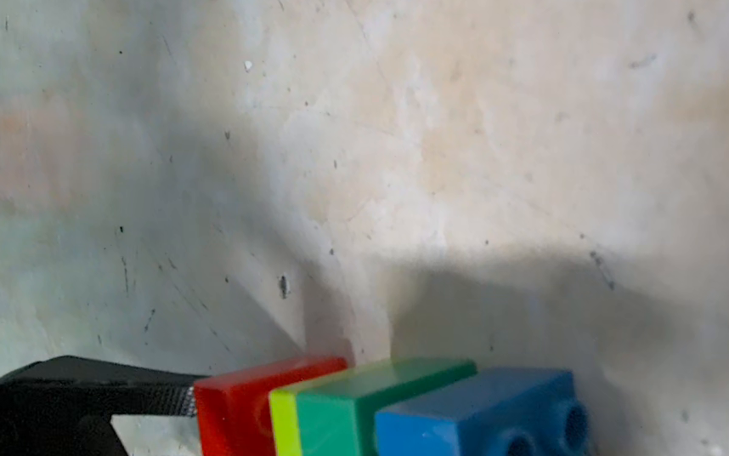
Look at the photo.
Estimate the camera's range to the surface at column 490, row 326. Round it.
11 centimeters

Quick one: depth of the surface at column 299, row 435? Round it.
10 centimeters

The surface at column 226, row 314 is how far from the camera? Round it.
20 centimeters

